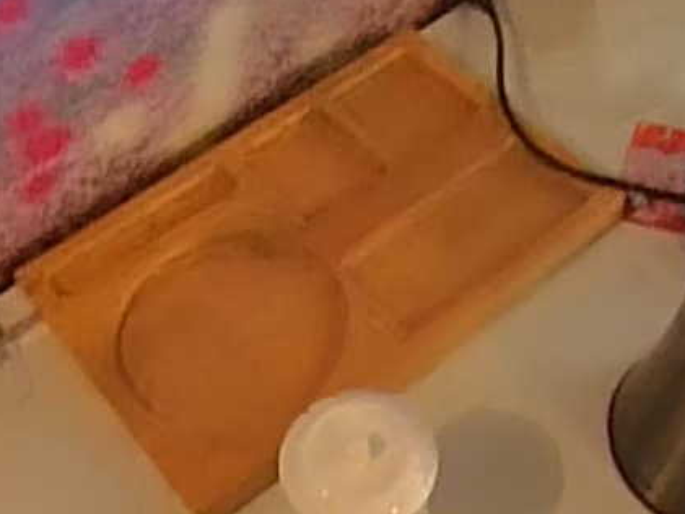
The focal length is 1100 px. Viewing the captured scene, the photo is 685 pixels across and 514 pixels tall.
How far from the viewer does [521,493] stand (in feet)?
2.166

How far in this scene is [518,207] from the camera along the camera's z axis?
0.770 m

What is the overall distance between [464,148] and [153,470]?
316mm

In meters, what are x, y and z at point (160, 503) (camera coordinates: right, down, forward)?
(-0.112, 0.152, 0.680)

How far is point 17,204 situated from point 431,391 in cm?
31.8

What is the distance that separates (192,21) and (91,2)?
3.22 inches

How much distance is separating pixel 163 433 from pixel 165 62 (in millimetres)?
259

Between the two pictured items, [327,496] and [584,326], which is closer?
[327,496]

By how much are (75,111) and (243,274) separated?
0.159 metres

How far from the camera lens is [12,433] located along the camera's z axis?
72.3cm

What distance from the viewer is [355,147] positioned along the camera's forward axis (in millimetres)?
817

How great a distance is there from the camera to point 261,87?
85.7 centimetres

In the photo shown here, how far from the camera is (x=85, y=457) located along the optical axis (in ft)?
2.306

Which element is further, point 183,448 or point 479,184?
point 479,184

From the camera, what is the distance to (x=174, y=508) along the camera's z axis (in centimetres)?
67.7

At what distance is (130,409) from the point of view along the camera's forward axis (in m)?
0.713

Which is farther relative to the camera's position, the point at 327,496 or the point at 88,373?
the point at 88,373

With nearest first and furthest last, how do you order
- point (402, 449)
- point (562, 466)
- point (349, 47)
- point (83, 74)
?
point (402, 449)
point (562, 466)
point (83, 74)
point (349, 47)

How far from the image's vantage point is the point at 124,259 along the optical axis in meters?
0.767

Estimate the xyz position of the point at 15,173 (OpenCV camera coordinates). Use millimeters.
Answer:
(-224, -57, 762)

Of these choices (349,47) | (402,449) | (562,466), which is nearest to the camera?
(402,449)

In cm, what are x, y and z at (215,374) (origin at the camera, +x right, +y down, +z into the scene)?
(-8.3, 7.7, 72.3)

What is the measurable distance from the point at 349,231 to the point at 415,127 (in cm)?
10.2
